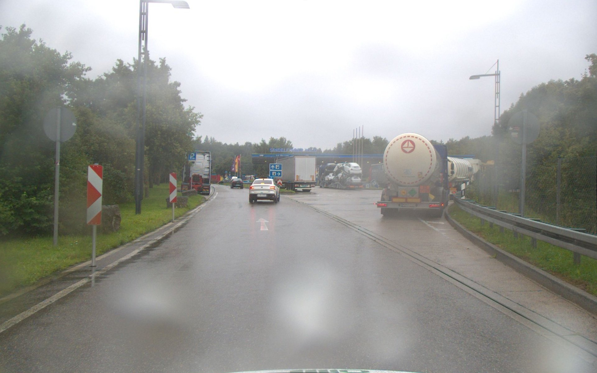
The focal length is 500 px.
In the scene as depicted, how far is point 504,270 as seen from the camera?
8.54 metres

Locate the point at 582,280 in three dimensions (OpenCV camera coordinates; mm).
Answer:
(3860, 1279, 6941)

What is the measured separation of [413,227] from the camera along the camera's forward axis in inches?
632

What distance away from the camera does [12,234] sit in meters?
12.1

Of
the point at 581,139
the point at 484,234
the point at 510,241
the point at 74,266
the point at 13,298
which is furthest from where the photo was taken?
the point at 581,139

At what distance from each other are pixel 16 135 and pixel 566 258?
11482 mm

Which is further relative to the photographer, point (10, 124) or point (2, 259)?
point (10, 124)

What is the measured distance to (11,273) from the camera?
740 cm

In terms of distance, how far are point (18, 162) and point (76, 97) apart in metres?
2.64

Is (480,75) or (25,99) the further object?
(480,75)

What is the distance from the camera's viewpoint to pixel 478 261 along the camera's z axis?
371 inches

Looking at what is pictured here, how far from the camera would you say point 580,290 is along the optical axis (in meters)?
6.47

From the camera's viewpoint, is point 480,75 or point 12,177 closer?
point 12,177

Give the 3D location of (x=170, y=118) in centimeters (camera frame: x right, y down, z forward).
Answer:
(-802, -375, 3037)

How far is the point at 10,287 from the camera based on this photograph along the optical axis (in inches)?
266

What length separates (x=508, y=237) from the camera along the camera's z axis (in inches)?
443

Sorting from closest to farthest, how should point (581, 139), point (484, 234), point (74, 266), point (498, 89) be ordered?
point (74, 266)
point (484, 234)
point (581, 139)
point (498, 89)

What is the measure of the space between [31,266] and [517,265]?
27.0 ft

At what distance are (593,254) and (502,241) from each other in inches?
167

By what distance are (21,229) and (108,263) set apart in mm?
5019

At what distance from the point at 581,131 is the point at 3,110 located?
20.9 meters

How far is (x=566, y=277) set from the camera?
7290 millimetres

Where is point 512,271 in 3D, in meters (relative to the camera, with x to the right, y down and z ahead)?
(3.52, 1.41, 8.46)
